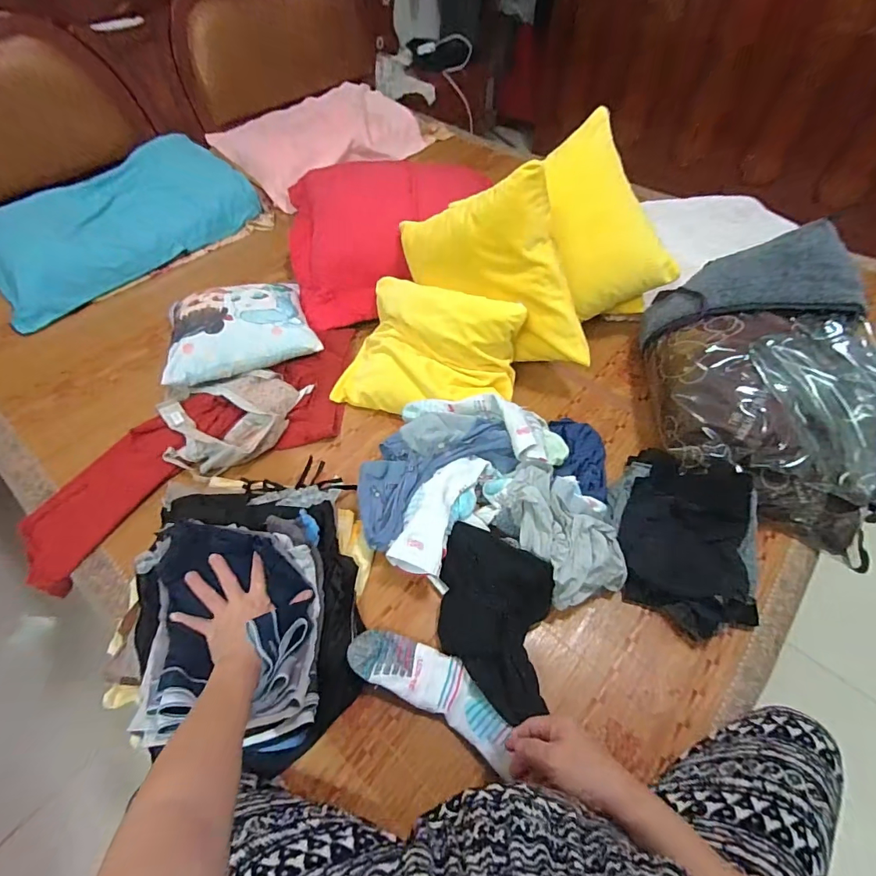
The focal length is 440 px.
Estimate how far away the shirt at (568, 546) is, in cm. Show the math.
Opposite edges: (518, 466), (609, 593)
Physical span ≈ 24.0 cm
Span in pixels = √((609 - 518)² + (593 - 466)²) = 156 px
Depth = focal length × physical span / span in pixels = 440 × 24.0 / 156 = 67.7 cm
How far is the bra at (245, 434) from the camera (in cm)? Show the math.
Opposite edges: (162, 420), (313, 385)
Physical span ≈ 30.1 cm
Span in pixels = √((313 - 162)² + (420 - 385)²) = 155 px
Depth = focal length × physical span / span in pixels = 440 × 30.1 / 155 = 85.4 cm
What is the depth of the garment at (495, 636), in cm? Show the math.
Opposite edges: (504, 539), (497, 711)
Physical span ≈ 24.1 cm
Span in pixels = √((504 - 497)² + (711 - 539)²) = 172 px
Depth = focal length × physical span / span in pixels = 440 × 24.1 / 172 = 61.7 cm
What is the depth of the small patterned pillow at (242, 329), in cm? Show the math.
Opposite edges: (160, 383), (321, 341)
Physical span ≈ 35.7 cm
Span in pixels = √((321 - 160)² + (383 - 341)²) = 166 px
Depth = focal length × physical span / span in pixels = 440 × 35.7 / 166 = 94.6 cm
